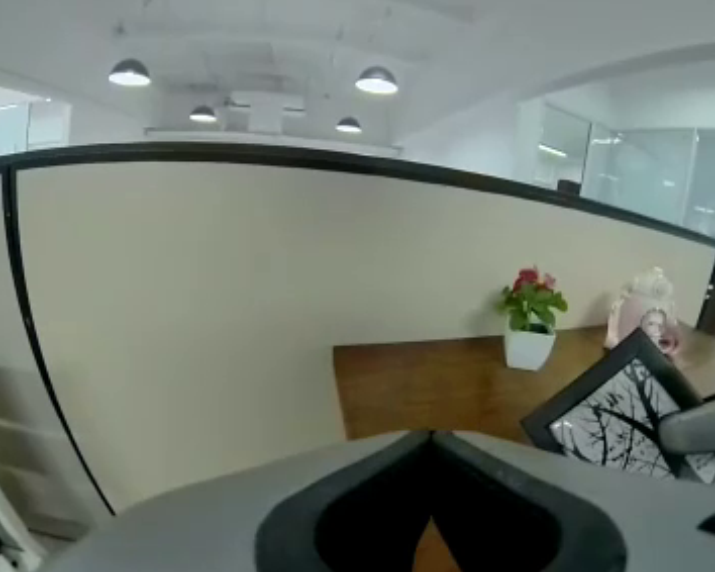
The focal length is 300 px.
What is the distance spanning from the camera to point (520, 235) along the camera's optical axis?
1.522 feet

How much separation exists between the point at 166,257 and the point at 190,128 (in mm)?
5959

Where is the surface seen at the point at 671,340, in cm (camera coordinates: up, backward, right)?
(-12.1, -42.5, 64.9)

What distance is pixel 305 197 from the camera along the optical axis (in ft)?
1.300

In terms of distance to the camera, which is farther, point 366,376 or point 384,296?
point 384,296

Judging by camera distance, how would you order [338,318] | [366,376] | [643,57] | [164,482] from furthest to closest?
[643,57] → [164,482] → [338,318] → [366,376]

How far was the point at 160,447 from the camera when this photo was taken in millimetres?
473

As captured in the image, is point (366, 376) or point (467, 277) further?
point (467, 277)

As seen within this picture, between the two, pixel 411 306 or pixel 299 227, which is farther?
pixel 411 306

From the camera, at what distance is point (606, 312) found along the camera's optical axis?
560 millimetres

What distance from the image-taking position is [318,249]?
0.419 m

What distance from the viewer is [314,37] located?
146.05 inches

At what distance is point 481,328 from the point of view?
503 mm

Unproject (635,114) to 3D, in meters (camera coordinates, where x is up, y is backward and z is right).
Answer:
(2.190, -2.462, 3.303)

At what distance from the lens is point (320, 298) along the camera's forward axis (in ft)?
1.441

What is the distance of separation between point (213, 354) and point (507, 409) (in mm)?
412

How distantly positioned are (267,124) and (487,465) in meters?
6.069

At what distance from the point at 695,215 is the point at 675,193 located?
0.374 meters

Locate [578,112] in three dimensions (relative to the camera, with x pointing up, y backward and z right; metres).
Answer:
(2.280, -2.904, 2.720)

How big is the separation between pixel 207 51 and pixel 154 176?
5523 millimetres

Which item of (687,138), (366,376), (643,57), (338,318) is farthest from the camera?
(687,138)

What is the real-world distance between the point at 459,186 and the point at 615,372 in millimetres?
344

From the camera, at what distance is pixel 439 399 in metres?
0.346
